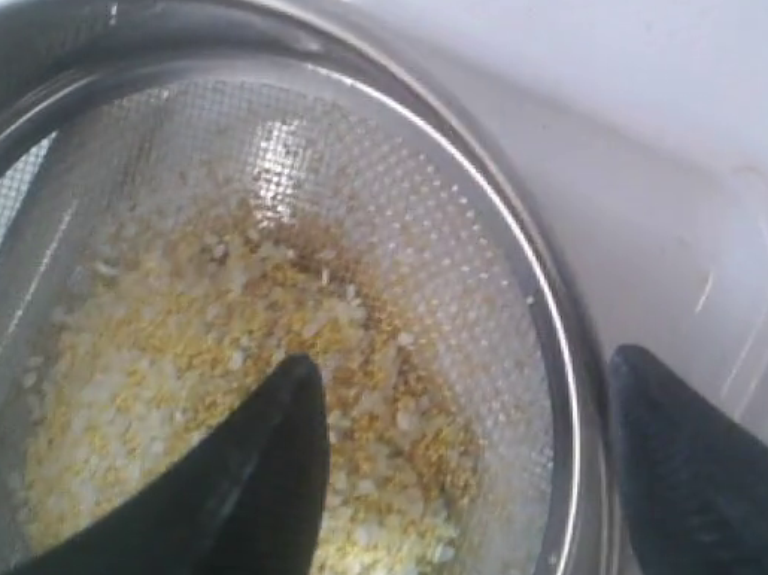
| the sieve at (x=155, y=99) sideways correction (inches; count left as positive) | +3.2 |
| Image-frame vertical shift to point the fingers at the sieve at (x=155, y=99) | up |
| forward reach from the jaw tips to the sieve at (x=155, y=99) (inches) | 3.9 |
